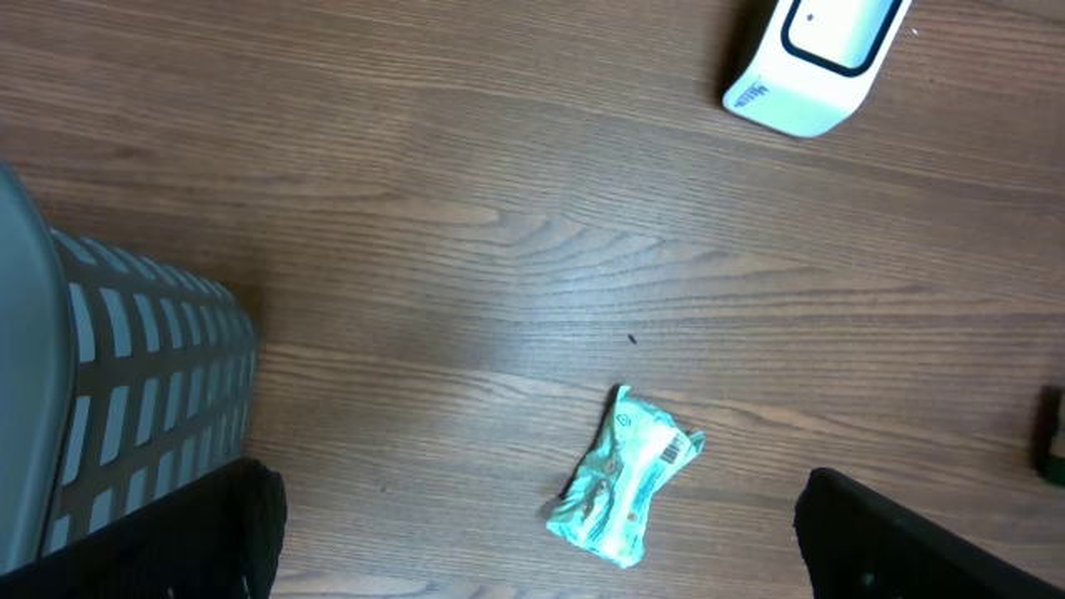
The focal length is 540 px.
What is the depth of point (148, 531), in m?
0.067
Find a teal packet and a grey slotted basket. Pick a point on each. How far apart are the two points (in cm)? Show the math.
Teal packet: pixel (644, 448), depth ≈ 39.6 cm
Grey slotted basket: pixel (163, 331), depth ≈ 22.1 cm
Offset across the image ≈ 25.2 cm
Depth offset = 39.6 − 22.1 = 17.5 cm
Total distance = √(offset across the image² + depth offset²) = √(25.2² + 17.5²) = 30.7 cm
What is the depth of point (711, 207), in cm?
43.4
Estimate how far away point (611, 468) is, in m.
0.397
